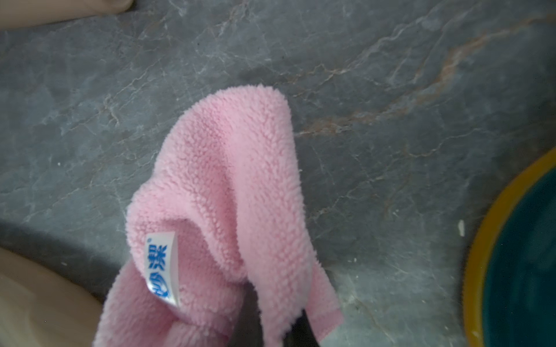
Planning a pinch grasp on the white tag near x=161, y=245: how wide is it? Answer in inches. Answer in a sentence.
Side to side, the width of the white tag near x=161, y=245 is about 0.6 in.

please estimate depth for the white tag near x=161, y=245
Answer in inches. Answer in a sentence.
Measured from the camera, the white tag near x=161, y=245 is 3.4 in away.

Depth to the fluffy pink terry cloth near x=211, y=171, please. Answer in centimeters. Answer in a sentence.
The fluffy pink terry cloth near x=211, y=171 is at a depth of 8.9 cm.

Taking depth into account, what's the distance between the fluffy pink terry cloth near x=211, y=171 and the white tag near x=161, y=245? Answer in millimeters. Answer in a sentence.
A string stretched from the fluffy pink terry cloth near x=211, y=171 to the white tag near x=161, y=245 would measure 37 mm.

